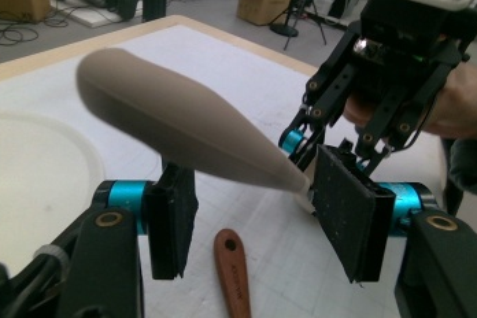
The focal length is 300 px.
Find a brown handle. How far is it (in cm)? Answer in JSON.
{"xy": [229, 257], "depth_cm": 22.0}
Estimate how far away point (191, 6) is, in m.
2.862
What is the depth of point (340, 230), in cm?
8.6
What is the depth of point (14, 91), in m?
0.339
